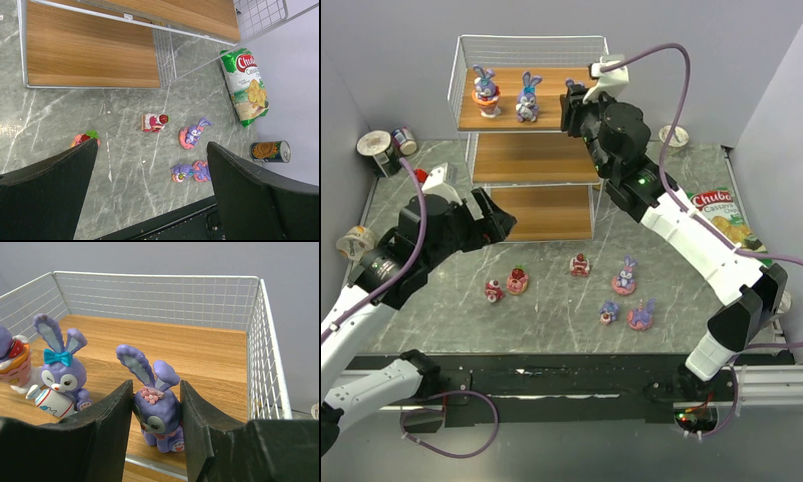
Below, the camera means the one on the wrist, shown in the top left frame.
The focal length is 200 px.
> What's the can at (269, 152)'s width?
7.0 cm.
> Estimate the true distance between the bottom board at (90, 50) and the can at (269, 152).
63.2 cm.
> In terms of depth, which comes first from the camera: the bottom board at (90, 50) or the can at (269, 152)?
The bottom board.
